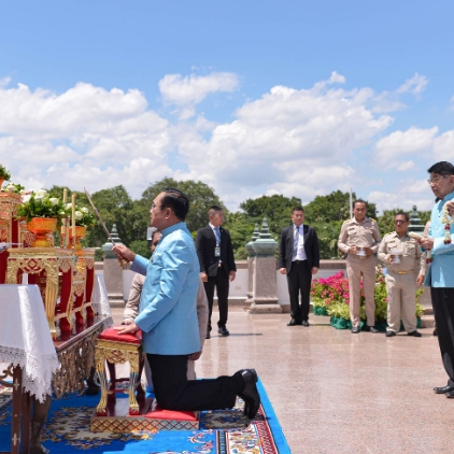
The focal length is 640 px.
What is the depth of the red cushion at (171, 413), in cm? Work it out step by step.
Opposite edges: (146, 414), (197, 417)
True span ≈ 34.7 cm
Span in pixels = √((197 - 146)² + (417 - 414)²) = 51 px
Distance from the camera = focal length × true span / span in pixels = 640 × 34.7 / 51 = 435.5 cm
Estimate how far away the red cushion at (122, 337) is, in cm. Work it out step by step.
Opposite edges: (100, 334), (141, 340)
True span ≈ 27.8 cm
Span in pixels = √((141 - 100)² + (340 - 334)²) = 41 px
Distance from the camera = focal length × true span / span in pixels = 640 × 27.8 / 41 = 434.0 cm
